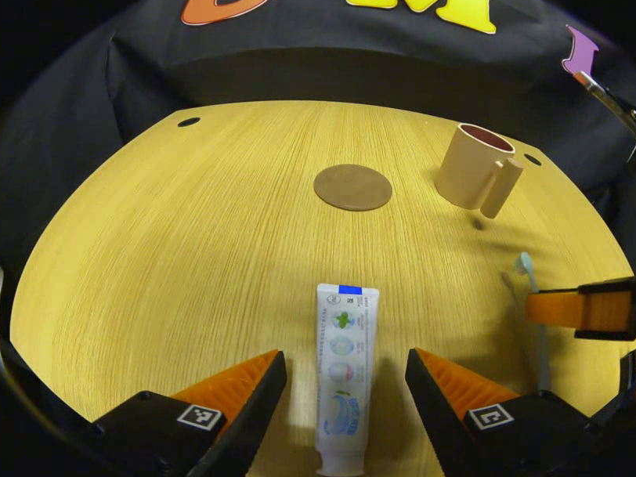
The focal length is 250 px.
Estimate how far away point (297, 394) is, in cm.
13.8
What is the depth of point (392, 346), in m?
0.168
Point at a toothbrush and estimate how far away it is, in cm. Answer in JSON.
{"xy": [525, 264], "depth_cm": 20.5}
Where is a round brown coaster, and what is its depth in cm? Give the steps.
Pixel: (350, 186)
Opposite edges: (314, 187), (392, 187)
Size in pixels = 392 - 314 = 78 px
Physical size ~ 9.0 cm
Depth = focal length * physical size / size in pixels = 250 * 9.0 / 78 = 28.8 cm
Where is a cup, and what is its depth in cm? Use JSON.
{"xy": [479, 170], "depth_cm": 22.8}
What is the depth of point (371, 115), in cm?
43.3
